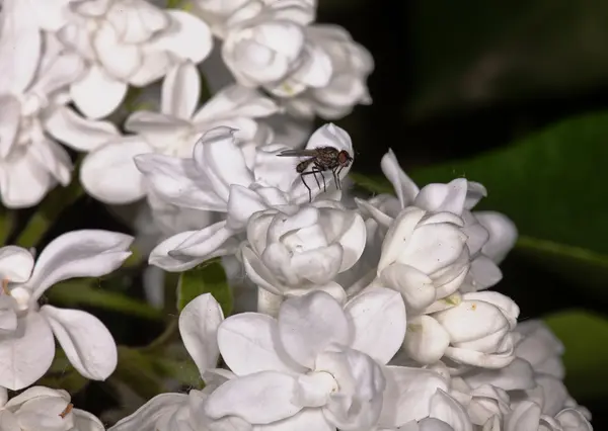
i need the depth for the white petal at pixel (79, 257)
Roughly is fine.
That's 14 cm.
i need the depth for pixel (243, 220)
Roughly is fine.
That's 13 cm.
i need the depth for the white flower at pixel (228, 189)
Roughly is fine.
That's 14 cm.
